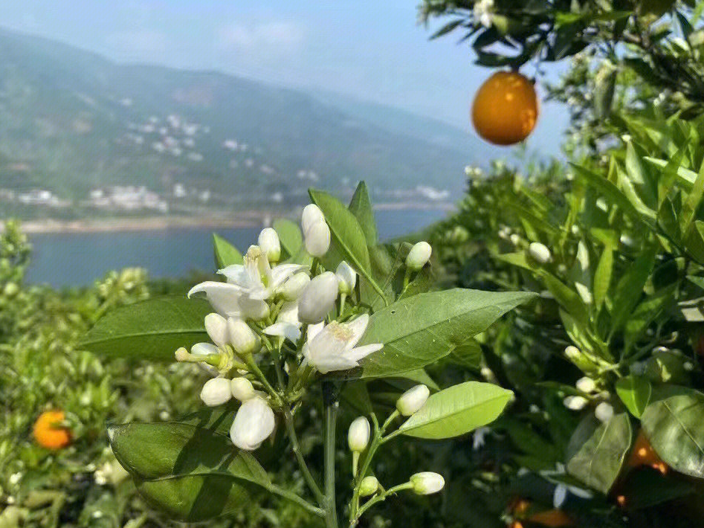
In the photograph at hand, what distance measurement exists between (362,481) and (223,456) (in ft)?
0.24

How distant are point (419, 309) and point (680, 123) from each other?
1.42ft

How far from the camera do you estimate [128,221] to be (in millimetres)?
13792

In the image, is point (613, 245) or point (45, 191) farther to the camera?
point (45, 191)

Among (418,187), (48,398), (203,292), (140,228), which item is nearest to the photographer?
(203,292)

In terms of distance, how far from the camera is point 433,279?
1.47ft

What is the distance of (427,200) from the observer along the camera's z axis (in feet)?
56.7

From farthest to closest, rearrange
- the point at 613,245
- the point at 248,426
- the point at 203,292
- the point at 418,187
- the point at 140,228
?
the point at 418,187 > the point at 140,228 > the point at 613,245 > the point at 203,292 > the point at 248,426

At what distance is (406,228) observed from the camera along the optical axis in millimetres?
5944

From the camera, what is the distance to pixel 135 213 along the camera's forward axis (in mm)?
13944

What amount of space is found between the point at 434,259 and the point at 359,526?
3.19 feet

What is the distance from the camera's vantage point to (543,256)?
26.7 inches

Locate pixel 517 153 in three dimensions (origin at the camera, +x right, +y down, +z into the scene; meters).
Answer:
(0.62, -0.41, 2.56)

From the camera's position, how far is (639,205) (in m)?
0.61

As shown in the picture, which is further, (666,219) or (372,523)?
(372,523)

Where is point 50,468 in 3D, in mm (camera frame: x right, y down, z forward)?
(-470, 320, 1083)

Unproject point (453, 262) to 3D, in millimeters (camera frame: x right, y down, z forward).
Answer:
(269, -5, 1831)

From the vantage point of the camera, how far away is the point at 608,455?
55 centimetres

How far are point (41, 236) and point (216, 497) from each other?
1292cm

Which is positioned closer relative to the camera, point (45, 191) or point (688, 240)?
point (688, 240)

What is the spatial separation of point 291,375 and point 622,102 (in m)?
2.13

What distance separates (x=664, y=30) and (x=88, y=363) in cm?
109

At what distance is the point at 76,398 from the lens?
3.64ft
